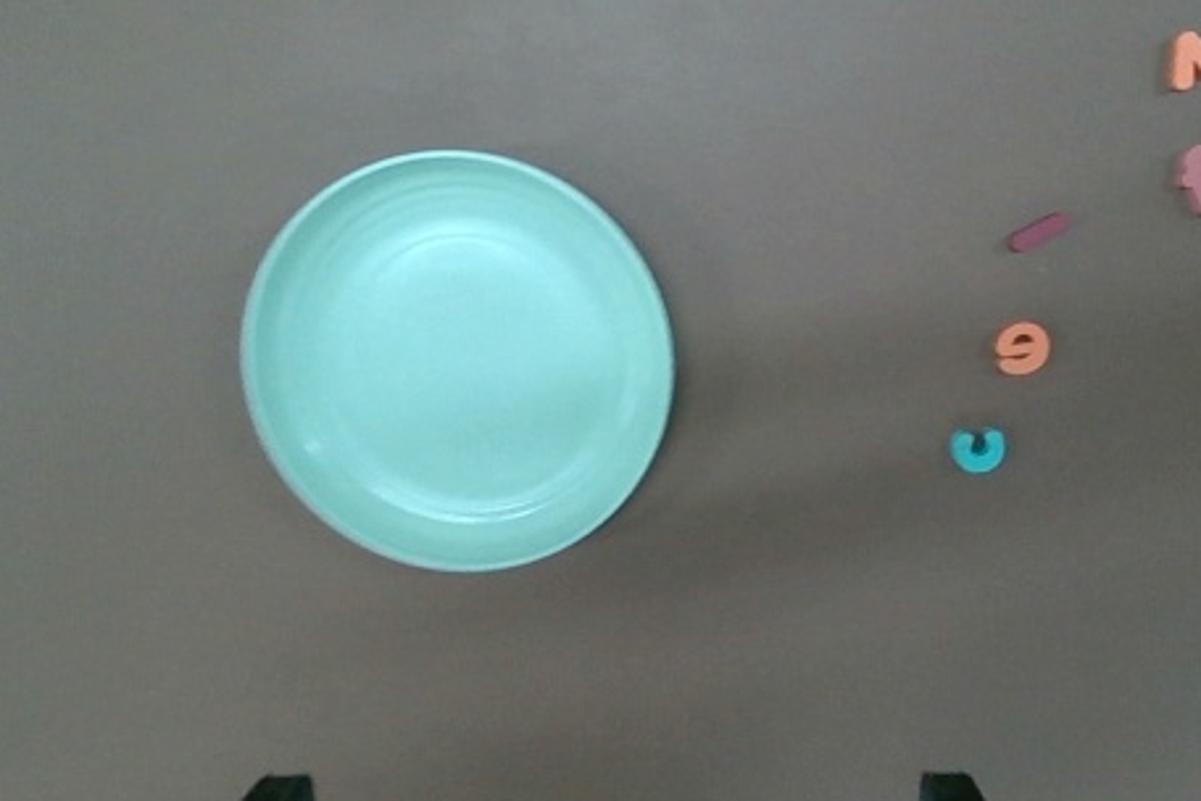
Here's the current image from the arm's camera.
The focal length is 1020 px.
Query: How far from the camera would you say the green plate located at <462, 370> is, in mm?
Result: 489
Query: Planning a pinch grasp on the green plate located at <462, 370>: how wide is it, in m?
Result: 0.198
